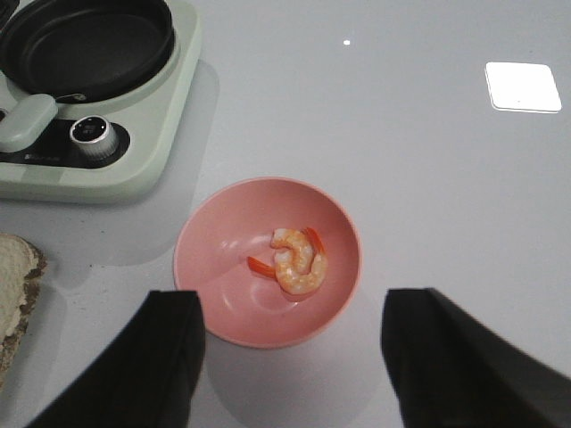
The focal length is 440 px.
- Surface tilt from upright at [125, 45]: 88 degrees
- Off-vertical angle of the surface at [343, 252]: 22 degrees
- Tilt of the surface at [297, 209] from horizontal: 62 degrees
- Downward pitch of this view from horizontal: 58 degrees
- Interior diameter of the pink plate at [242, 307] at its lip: 12.5cm
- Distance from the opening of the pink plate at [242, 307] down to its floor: 5.0cm
